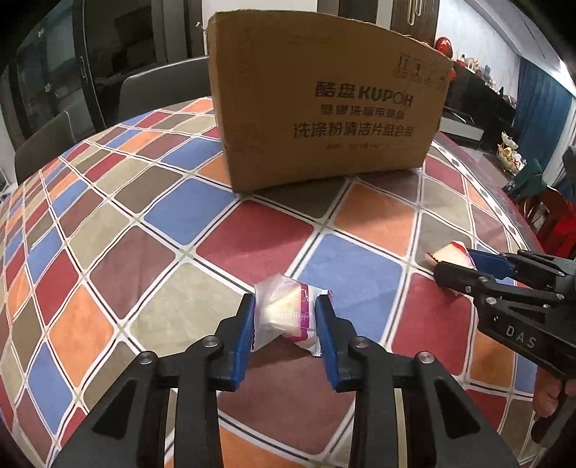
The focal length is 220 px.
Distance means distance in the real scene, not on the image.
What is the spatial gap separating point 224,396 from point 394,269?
0.141 meters

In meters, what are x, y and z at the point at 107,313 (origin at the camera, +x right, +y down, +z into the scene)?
(-0.131, 0.051, 0.118)

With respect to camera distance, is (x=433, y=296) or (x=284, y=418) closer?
(x=284, y=418)

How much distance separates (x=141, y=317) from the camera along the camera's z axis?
12.1 cm

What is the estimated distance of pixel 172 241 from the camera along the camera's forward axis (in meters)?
0.159

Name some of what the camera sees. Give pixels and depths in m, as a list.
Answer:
- purple snack (288,317): 0.110 m
- checkered table (108,223): 0.170 m

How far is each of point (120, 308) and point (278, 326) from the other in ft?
0.383

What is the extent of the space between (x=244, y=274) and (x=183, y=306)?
0.153 ft

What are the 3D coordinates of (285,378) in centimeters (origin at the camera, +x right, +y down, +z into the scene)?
(0.0, 7.3, 10.6)

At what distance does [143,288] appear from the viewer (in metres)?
0.133

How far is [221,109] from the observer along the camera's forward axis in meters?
0.121

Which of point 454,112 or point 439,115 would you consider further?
point 454,112

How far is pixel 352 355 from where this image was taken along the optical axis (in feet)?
0.234

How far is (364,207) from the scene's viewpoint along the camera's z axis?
0.187 metres

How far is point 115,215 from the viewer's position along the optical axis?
176 millimetres

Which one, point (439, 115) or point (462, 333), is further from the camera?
point (439, 115)

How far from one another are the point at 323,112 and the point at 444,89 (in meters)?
0.148

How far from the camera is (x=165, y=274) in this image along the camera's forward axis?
141 millimetres
